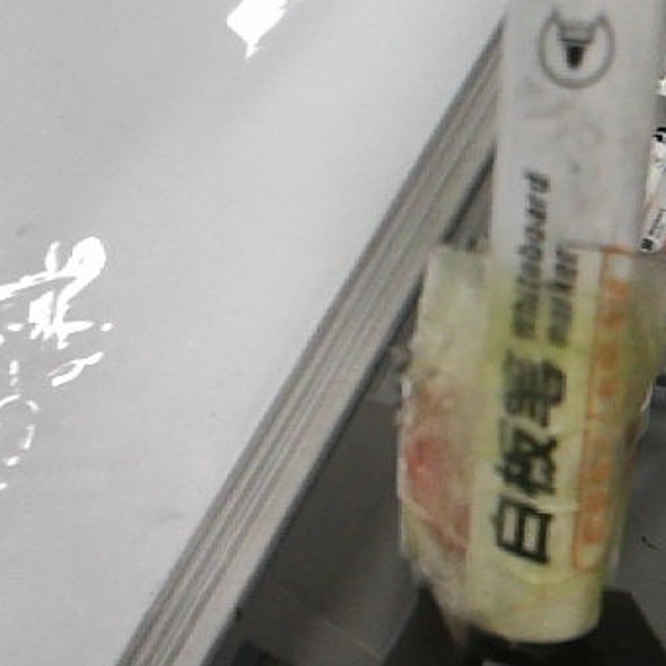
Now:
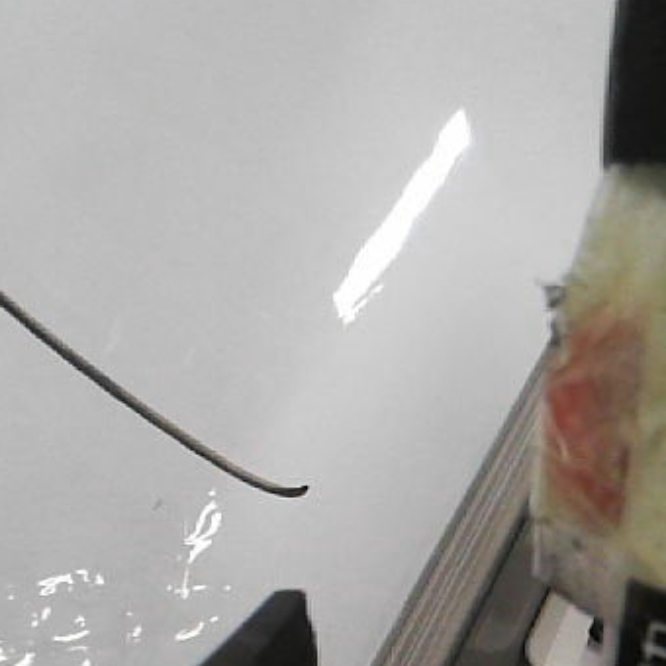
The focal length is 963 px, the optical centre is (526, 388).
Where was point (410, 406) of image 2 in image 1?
[307, 140]
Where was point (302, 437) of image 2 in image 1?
[186, 167]
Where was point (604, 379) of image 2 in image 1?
moved
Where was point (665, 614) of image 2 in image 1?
moved
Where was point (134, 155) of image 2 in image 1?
out of view
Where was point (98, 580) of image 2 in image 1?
out of view
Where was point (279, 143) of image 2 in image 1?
out of view
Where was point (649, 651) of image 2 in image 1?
moved
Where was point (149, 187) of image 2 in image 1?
out of view
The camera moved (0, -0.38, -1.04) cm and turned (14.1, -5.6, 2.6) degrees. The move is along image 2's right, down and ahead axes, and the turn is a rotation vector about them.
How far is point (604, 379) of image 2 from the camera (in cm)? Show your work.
Same point in image 1: it moved, so can't triangulate
Estimated depth: about 9.4 cm
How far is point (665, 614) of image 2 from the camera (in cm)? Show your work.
Same point in image 1: it moved, so can't triangulate
Estimated depth: about 9.2 cm
